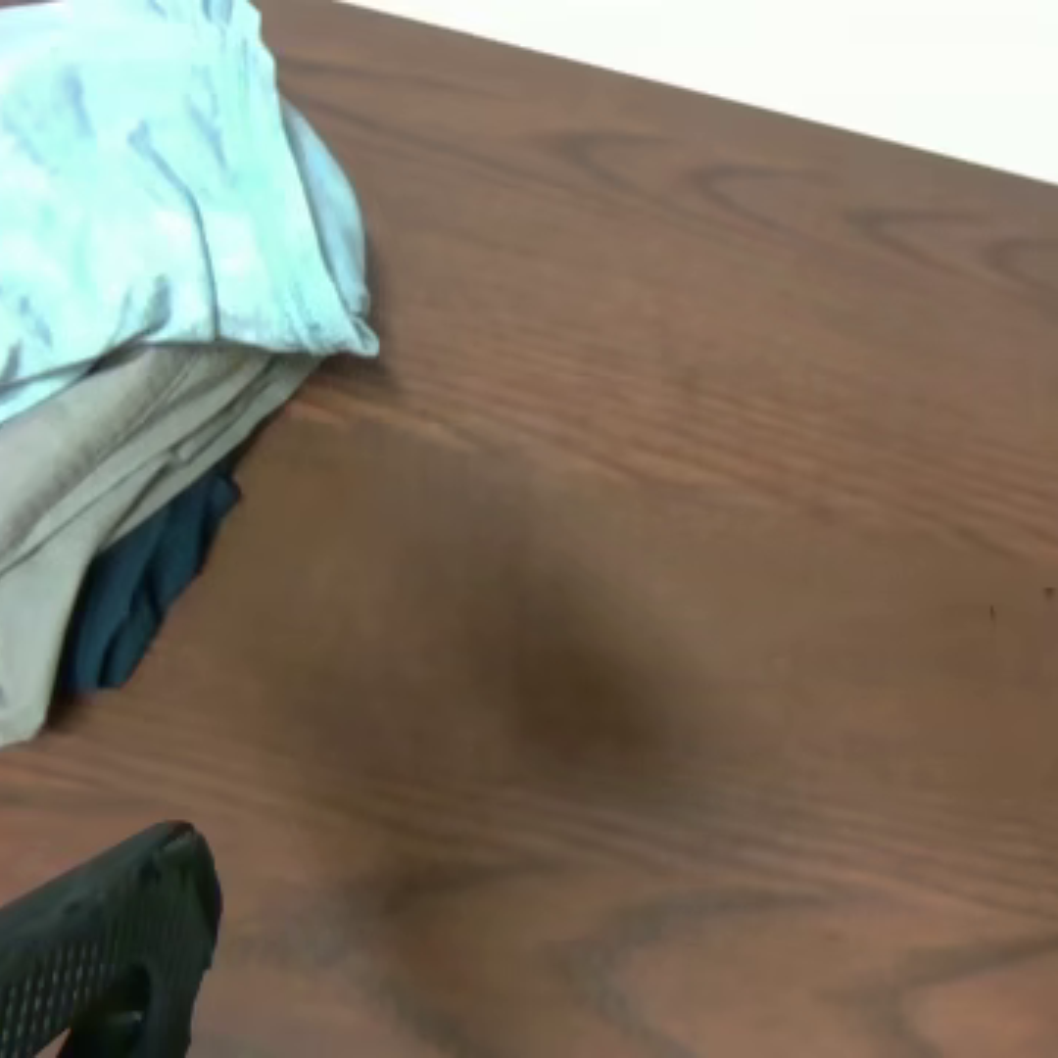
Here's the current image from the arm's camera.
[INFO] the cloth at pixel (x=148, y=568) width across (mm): 31
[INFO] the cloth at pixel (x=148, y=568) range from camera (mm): 361
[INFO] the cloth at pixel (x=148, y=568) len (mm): 102
